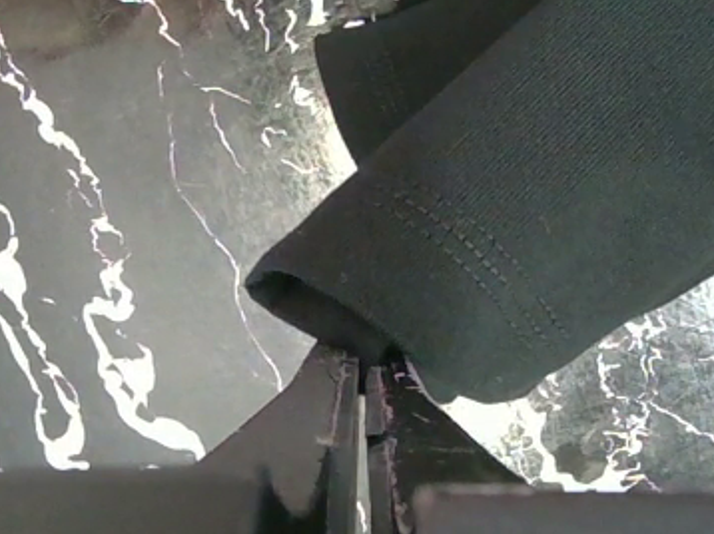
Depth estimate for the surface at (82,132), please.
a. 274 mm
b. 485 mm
a
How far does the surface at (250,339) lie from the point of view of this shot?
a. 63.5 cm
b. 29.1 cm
b
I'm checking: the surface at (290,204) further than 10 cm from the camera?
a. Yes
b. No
a
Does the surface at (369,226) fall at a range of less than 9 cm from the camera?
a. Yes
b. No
b
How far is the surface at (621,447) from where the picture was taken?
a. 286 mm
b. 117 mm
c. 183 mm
a
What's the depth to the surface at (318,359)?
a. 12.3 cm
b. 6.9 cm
a
